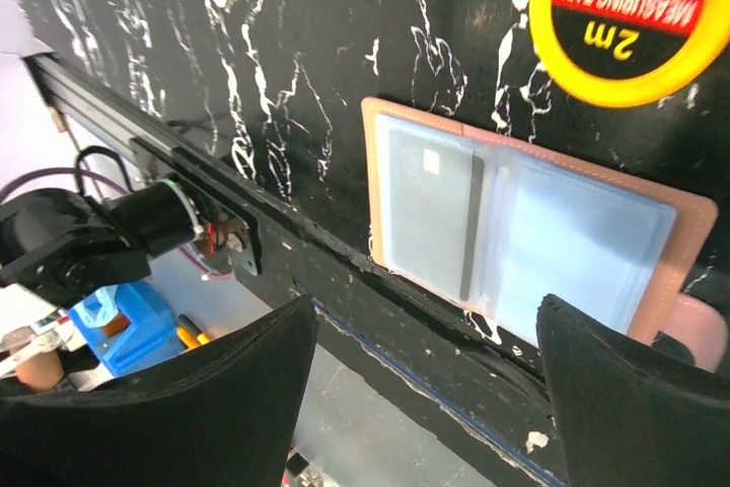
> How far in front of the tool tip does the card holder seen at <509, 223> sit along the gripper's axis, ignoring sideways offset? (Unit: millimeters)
52
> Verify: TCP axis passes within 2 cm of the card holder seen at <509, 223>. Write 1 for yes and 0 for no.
0
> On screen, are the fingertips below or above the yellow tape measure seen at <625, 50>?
below
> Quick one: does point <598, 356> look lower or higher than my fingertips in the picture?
lower
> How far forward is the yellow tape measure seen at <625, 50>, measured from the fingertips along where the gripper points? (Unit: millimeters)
39
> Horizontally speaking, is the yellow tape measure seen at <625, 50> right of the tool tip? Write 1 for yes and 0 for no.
1
